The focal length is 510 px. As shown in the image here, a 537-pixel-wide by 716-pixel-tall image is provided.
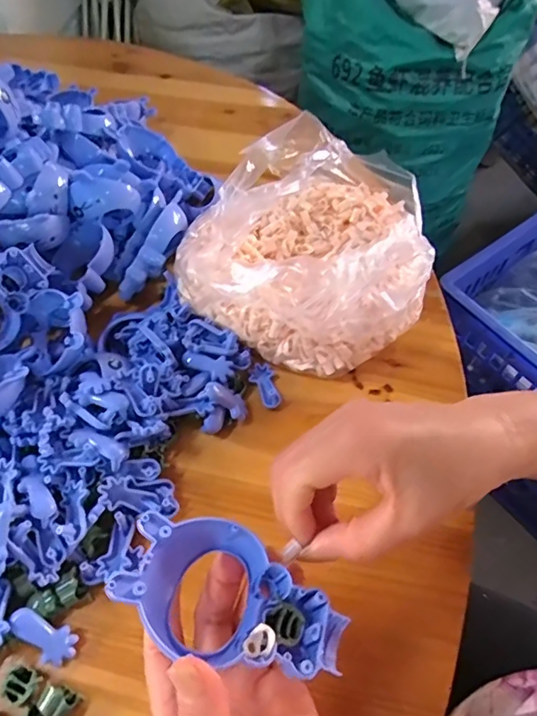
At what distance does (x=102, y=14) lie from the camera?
1.20 meters

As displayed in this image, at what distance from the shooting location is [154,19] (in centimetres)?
114.7

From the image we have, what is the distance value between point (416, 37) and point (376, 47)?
0.07 metres

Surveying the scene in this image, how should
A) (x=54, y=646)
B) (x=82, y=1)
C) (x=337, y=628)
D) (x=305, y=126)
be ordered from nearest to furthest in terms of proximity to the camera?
(x=337, y=628) < (x=54, y=646) < (x=305, y=126) < (x=82, y=1)

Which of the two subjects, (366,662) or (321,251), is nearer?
(366,662)

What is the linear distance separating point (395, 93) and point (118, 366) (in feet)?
2.44

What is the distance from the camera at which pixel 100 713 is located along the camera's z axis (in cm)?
27.6

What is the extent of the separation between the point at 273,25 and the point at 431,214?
53.0 centimetres

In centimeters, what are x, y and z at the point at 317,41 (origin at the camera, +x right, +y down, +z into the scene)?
(8.5, -55.6, 89.1)

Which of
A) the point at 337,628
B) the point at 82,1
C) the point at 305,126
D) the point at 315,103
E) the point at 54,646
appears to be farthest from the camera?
the point at 82,1

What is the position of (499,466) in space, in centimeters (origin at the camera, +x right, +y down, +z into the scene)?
(10.9, 5.2, 24.0)

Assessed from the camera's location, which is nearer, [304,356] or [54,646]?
[54,646]

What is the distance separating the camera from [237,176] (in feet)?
1.28

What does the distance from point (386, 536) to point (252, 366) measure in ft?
0.63

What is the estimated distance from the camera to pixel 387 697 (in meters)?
0.28

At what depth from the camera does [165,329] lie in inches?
15.04

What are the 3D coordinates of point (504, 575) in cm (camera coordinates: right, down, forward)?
(48.4, 44.5, 103.7)

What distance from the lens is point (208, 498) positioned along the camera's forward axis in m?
0.34

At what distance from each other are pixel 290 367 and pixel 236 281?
8.0cm

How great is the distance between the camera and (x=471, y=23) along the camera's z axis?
795mm

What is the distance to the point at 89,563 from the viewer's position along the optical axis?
1.002 ft

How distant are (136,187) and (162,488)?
260mm
